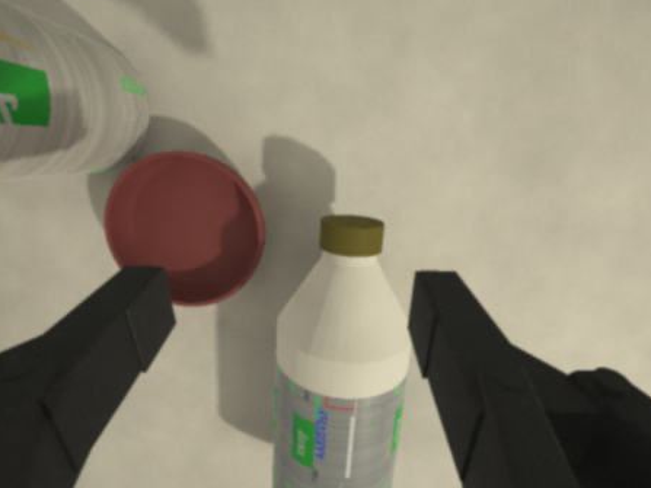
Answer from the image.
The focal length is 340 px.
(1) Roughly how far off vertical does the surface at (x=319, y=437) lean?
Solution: 74°
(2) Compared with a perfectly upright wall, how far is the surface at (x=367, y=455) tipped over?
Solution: 67°
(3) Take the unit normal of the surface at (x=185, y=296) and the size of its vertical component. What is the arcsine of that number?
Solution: 10°
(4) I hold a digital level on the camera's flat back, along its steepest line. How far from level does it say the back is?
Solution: 16°
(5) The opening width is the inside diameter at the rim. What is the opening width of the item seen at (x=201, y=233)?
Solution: 0.08 meters
